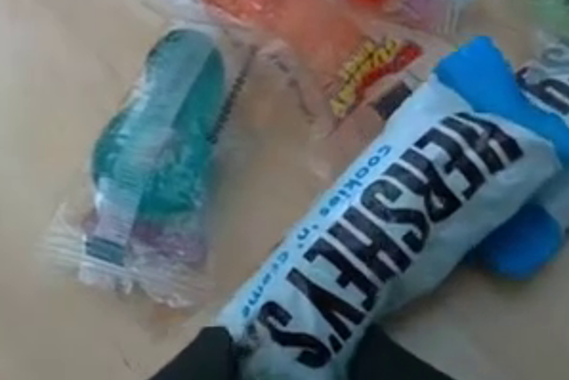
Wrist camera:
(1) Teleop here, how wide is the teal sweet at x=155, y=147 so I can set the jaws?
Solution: 0.020 meters
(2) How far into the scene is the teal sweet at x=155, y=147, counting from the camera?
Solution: 0.117 meters
